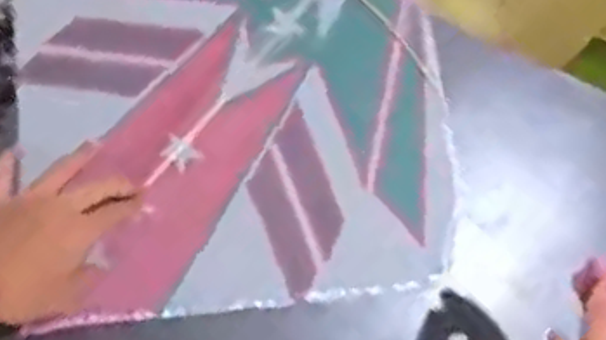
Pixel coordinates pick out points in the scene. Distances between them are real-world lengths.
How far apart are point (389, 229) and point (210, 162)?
0.146m

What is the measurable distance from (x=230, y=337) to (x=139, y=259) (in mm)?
91

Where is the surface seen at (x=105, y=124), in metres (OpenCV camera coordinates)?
(-0.154, -0.036, 0.759)

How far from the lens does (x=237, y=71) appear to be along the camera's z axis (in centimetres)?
77.3

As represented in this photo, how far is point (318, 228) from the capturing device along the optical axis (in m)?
0.768

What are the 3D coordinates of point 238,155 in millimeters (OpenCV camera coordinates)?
(-50, -11, 764)

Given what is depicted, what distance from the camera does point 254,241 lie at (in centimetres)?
76.3

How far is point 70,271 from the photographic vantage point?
0.652 meters

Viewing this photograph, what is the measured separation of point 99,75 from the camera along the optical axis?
76.8cm

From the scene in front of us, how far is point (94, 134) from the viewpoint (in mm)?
755

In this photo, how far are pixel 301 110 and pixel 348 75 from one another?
0.046m

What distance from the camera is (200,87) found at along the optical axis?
0.770 m

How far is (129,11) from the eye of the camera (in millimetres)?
780

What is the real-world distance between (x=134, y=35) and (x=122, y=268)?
0.608 ft

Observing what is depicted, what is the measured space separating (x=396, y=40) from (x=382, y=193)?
0.399 feet

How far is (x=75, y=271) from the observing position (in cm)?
65.5

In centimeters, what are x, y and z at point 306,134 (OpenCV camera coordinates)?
(0.3, -2.8, 77.1)

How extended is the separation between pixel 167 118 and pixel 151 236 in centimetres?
9.2
